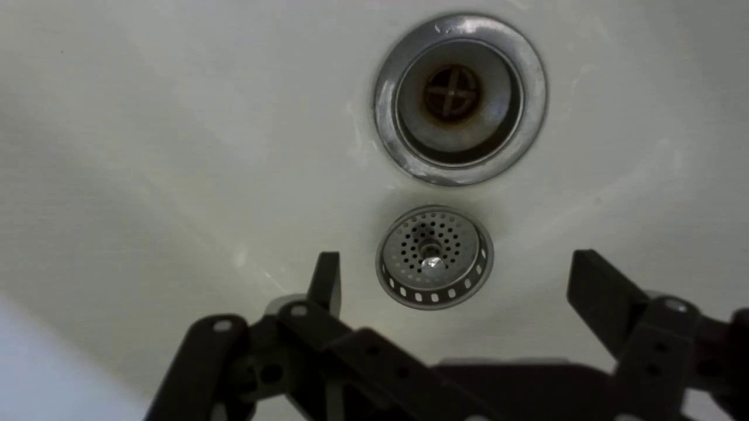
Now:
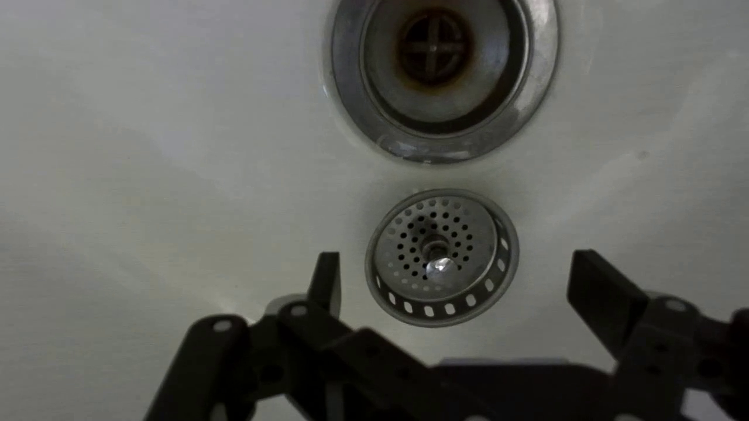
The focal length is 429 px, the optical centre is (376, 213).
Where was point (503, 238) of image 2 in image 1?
[483, 249]
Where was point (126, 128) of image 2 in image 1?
[210, 125]
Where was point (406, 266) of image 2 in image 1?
[406, 260]
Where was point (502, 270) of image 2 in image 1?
[479, 273]
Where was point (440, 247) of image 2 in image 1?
[434, 249]
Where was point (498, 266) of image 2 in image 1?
[476, 270]
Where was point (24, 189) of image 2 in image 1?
[123, 160]
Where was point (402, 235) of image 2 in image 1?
[407, 236]
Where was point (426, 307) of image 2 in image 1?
[416, 294]
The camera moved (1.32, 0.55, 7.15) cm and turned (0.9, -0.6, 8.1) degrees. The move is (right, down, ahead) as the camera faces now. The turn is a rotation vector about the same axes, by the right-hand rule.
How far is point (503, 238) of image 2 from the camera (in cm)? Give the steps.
In image 1: (483, 249)
Lens distortion: small
Corrected for the turn = (483, 249) rotated by (-0.9, 0.6, -8.1) degrees = (492, 240)
Shift in x = 492 - 503 = -11 px
Pixels from centre = 492 - 376 = 116 px
Depth = (focal length * move right - pixels from centre * move ahead) / shift = (429 * 1.32 - 116 * 7.15) / (-11) = (566.28 - 829.4) / (-11) = -263.12 / (-11) = 23.9 cm
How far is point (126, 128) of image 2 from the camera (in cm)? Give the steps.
In image 1: (210, 125)
Lens distortion: small
Corrected for the turn = (210, 125) rotated by (-0.9, 0.6, -8.1) degrees = (205, 156)
Shift in x = 205 - 126 = 79 px
Pixels from centre = 205 - 376 = -171 px
Depth = (focal length * move right - pixels from centre * move ahead) / shift = (429 * 1.32 - (-171) * 7.15) / 79 = (566.28 - (-1222.65)) / 79 = 1788.93 / 79 = 22.6 cm
